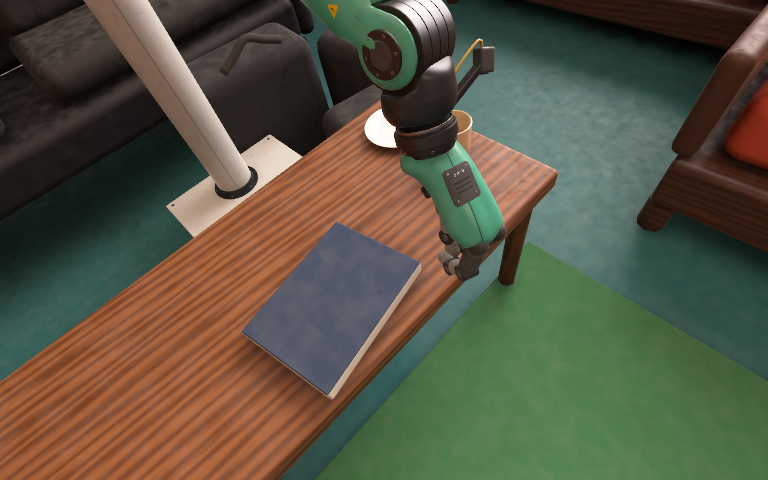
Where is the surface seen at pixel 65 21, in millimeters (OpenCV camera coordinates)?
(-1252, -859, 1521)

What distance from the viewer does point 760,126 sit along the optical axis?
3.254 feet

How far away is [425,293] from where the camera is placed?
2.496 feet

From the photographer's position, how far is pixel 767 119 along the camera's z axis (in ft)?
3.19

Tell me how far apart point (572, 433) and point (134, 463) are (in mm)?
1004

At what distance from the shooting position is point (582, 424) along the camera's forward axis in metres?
1.03

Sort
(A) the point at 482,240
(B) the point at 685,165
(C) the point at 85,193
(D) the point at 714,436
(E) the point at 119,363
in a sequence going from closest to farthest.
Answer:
1. (A) the point at 482,240
2. (E) the point at 119,363
3. (D) the point at 714,436
4. (B) the point at 685,165
5. (C) the point at 85,193

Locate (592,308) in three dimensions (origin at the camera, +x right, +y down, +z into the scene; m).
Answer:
(0.652, 0.214, 1.209)

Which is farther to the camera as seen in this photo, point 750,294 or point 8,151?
point 8,151

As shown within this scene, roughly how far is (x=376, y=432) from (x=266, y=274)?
0.58 metres

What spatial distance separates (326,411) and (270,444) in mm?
103

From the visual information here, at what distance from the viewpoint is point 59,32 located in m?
1.47

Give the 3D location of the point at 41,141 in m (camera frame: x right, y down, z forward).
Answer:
(-1.193, -0.343, 1.347)

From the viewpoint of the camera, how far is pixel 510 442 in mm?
1035

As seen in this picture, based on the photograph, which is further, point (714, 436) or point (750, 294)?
point (750, 294)

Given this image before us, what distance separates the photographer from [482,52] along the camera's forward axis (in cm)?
40.5

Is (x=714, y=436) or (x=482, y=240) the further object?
(x=714, y=436)

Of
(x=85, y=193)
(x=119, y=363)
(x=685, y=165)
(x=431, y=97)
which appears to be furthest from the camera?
(x=85, y=193)

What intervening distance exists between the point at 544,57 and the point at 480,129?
645mm

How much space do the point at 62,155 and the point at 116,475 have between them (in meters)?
1.25

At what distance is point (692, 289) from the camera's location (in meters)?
1.22

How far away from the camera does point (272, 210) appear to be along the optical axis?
0.95 metres

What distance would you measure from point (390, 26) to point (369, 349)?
54.9 centimetres
